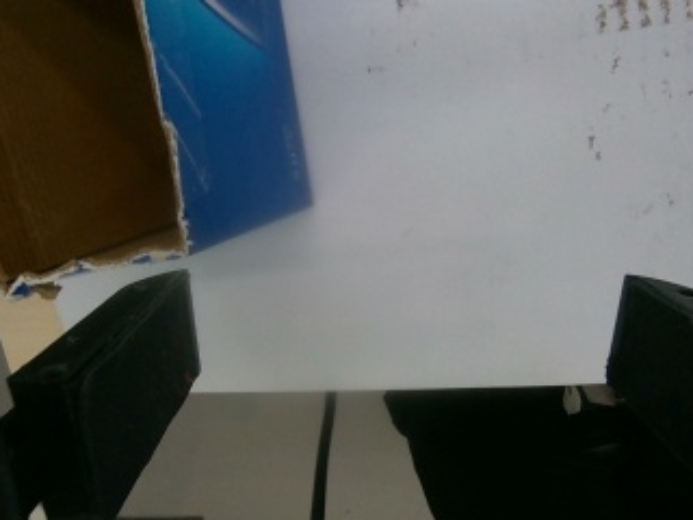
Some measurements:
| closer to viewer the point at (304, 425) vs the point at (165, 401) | The point at (165, 401) |
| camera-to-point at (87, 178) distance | 24.8cm |
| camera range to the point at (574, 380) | 32.0cm |
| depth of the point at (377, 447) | 109.4cm |
